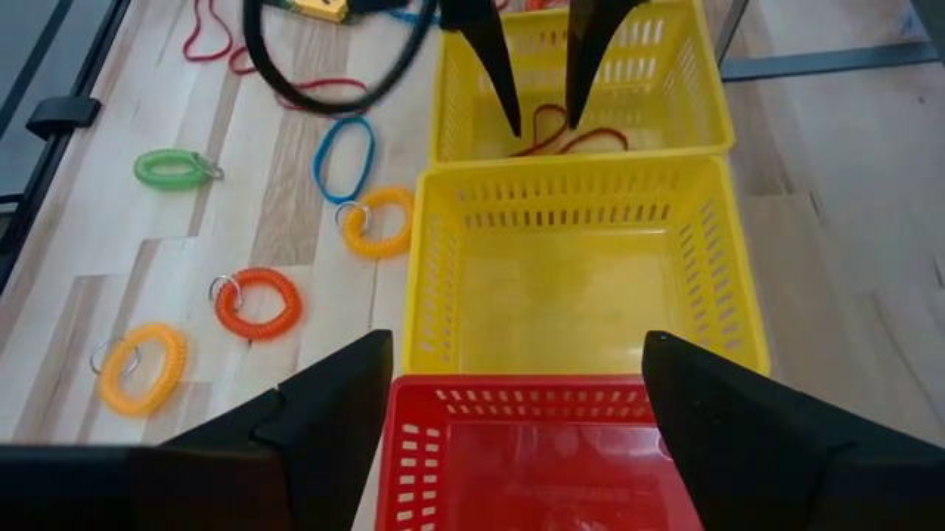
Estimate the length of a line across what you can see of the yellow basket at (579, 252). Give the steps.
Physical span ≈ 15.1 cm
Opposite edges: (411, 264), (747, 264)
Span in the image = 747 - 411 = 336 px
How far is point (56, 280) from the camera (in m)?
0.334
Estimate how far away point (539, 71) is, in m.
0.319
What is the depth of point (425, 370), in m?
0.225
